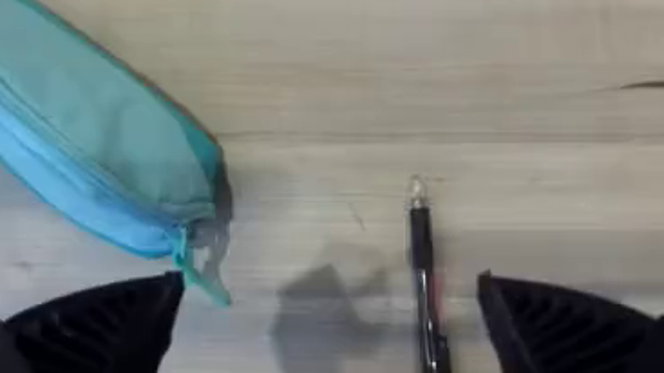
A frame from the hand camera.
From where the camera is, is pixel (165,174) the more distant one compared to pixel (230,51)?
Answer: No.
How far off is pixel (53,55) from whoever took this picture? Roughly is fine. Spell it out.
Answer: Fourteen inches.
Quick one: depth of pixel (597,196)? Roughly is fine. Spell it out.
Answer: Fifteen inches.
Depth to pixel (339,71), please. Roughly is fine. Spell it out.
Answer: Sixteen inches.
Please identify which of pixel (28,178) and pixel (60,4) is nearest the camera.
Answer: Pixel (28,178).
